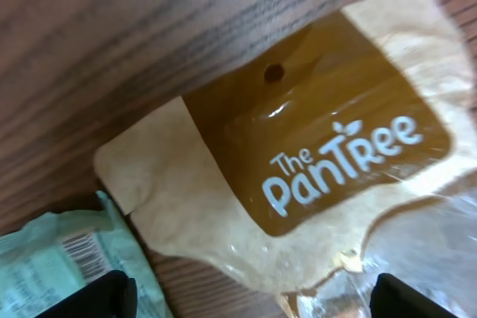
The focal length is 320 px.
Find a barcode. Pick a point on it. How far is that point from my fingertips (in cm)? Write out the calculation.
Where the fingertips would meet: at (246, 288), depth: about 9.5 cm
Barcode: at (80, 245), depth: about 13.8 cm
Forward = object depth - fingertip depth = 13.8 - 9.5 = 4.3 cm
Right of the fingertips: about -7.4 cm
Down from the fingertips: about -0.3 cm
Distance = sqrt(forward^2 + right^2 + down^2) = sqrt(4.3^2 + (-7.4)^2 + (-0.3)^2) = 8.6 cm
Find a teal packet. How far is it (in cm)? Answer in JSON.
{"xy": [13, 277], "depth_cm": 13.6}
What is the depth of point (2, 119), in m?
0.14
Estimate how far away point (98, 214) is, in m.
0.15
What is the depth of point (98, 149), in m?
0.15
